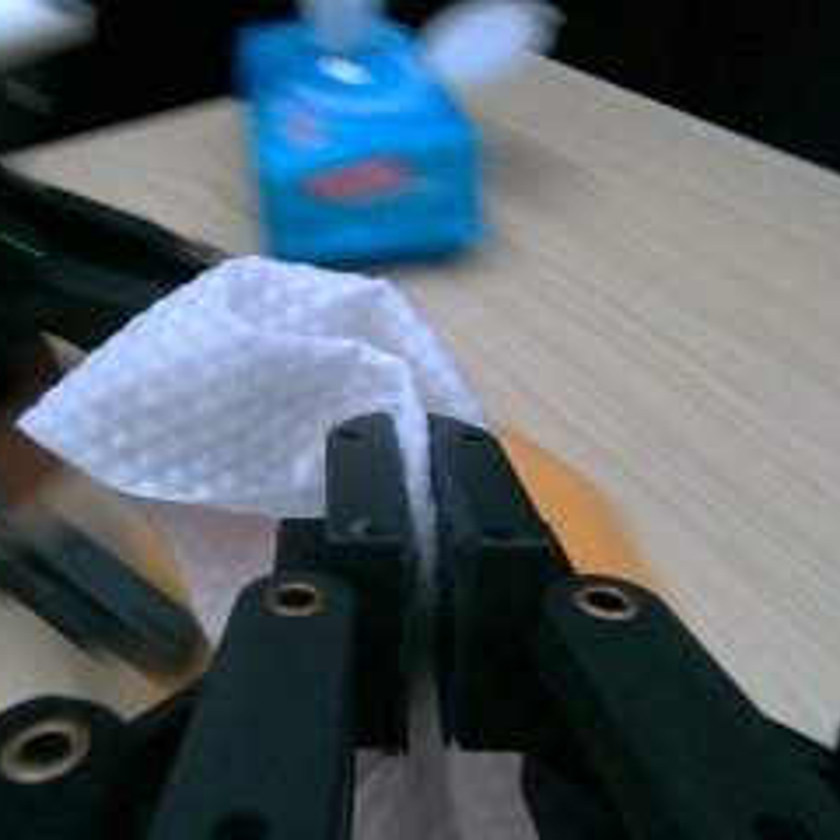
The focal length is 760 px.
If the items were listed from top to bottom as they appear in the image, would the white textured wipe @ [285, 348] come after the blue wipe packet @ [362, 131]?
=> Yes.
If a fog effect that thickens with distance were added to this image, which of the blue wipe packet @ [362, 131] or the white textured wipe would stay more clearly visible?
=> The white textured wipe.
